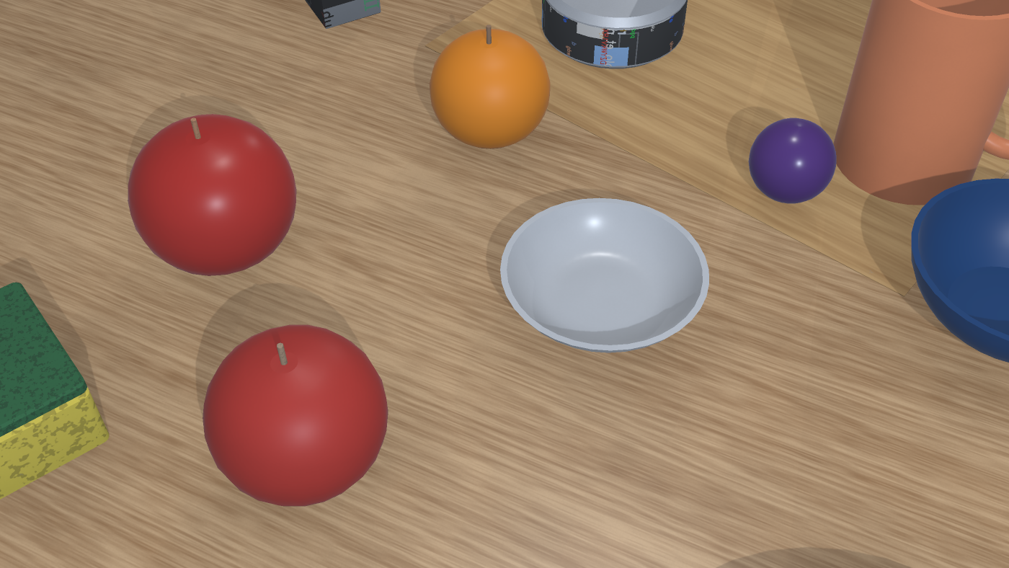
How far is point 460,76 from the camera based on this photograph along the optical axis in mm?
571

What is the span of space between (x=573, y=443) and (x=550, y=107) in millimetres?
226

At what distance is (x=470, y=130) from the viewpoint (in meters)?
0.580

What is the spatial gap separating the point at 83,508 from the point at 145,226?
0.128 meters

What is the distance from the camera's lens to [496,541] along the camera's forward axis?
1.477 ft

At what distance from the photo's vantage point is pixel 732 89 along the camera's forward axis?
644 mm

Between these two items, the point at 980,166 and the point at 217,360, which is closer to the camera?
the point at 217,360

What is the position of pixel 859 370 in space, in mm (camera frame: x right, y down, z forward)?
(159, 39, 507)

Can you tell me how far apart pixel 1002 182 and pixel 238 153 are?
355 mm

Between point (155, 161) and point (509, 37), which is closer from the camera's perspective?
point (155, 161)

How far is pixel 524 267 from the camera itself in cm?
53.4

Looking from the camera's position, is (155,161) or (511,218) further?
(511,218)

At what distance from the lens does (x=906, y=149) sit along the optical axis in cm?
55.5

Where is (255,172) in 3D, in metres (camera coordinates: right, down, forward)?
(-0.112, -0.050, 0.509)

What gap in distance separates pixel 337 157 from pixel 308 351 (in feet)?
0.652

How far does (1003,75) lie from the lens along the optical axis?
52.6 cm

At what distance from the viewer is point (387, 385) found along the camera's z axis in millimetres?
503
